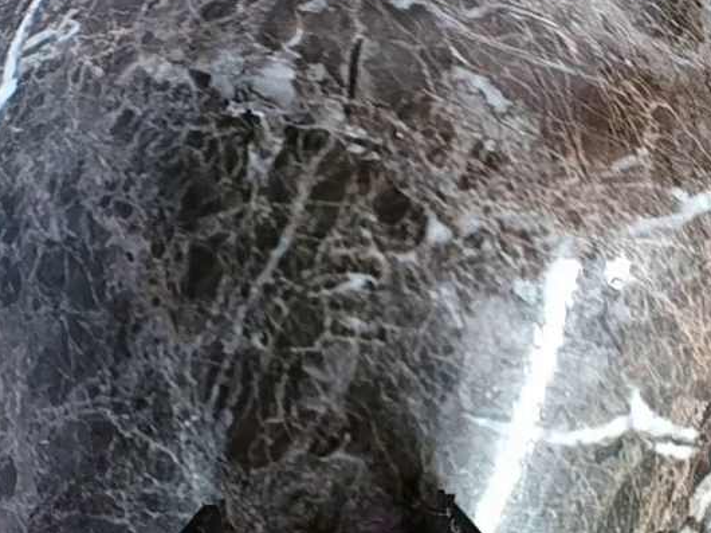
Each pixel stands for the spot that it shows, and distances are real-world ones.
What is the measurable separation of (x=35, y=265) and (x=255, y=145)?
65mm

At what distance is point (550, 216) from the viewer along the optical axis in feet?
0.33

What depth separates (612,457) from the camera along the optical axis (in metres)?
0.10

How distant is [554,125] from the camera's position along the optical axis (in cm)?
10.3

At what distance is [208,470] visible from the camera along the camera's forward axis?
0.312 ft

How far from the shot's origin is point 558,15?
10.6 cm

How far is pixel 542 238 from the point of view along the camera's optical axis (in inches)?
3.97

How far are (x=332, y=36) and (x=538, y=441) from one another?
10.8 centimetres

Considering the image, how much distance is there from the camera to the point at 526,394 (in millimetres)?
98

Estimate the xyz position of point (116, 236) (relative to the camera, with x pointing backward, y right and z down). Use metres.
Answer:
(-0.099, -0.056, -0.007)

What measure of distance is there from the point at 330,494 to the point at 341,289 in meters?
0.05

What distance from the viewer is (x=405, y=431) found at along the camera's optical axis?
0.318 feet

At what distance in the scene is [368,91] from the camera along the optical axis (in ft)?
0.34

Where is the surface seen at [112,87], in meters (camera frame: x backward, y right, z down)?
(-0.102, -0.062, -0.047)

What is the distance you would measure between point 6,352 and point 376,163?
107mm

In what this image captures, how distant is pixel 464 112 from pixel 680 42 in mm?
83

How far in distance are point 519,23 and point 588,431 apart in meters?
0.10

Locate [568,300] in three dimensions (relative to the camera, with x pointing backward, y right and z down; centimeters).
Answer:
(-10.0, 5.0, 0.7)
